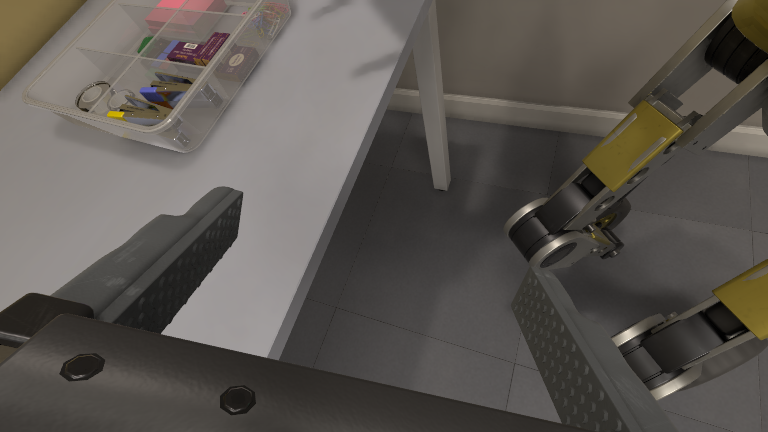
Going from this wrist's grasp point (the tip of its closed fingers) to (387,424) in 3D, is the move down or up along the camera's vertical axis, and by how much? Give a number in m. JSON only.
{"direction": "down", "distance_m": 0.017}

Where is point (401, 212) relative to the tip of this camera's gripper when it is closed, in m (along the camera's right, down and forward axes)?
(0.055, -0.025, 1.096)

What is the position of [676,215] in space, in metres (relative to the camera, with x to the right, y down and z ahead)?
(0.798, -0.001, 1.076)

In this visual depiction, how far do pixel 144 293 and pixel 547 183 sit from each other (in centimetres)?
124.3

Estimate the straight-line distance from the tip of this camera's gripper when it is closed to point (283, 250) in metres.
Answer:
0.256

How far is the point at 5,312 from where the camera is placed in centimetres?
6.7

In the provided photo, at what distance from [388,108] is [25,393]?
4.834 feet

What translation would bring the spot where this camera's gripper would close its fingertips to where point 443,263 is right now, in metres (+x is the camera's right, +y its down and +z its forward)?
(0.172, 0.124, 0.989)

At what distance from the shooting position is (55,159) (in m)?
0.522

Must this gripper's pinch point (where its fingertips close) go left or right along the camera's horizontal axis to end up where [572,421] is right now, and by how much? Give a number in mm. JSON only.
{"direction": "right", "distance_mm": 51}

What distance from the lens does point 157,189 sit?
0.459 metres

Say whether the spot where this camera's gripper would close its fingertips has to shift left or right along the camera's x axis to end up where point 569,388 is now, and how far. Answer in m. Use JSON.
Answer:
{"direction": "right", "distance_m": 0.052}

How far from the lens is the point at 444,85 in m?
1.285

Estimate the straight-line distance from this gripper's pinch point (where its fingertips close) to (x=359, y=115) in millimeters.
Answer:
328

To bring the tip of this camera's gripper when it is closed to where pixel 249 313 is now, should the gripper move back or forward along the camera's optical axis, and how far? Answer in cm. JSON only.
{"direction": "forward", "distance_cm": 21.0}

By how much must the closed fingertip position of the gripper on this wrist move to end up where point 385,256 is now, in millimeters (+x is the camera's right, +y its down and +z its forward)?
(4, 108, 1035)

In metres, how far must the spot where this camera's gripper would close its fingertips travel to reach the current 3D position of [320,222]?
0.250

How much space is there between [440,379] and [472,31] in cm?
92.6

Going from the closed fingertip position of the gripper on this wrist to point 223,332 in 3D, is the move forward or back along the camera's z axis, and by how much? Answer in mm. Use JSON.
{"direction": "forward", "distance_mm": 207}

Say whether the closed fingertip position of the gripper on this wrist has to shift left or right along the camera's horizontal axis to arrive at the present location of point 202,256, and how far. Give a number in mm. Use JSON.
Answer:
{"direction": "left", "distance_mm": 53}
